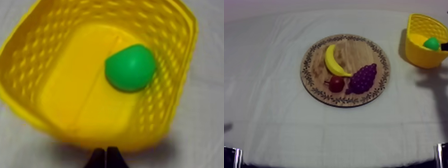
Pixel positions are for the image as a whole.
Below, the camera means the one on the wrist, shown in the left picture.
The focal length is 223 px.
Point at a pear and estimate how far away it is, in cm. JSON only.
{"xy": [130, 67], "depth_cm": 26.2}
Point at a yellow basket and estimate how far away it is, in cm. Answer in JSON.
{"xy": [19, 54], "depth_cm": 23.1}
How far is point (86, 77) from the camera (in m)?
0.312
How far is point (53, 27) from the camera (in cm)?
27.6
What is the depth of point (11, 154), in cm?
26.7
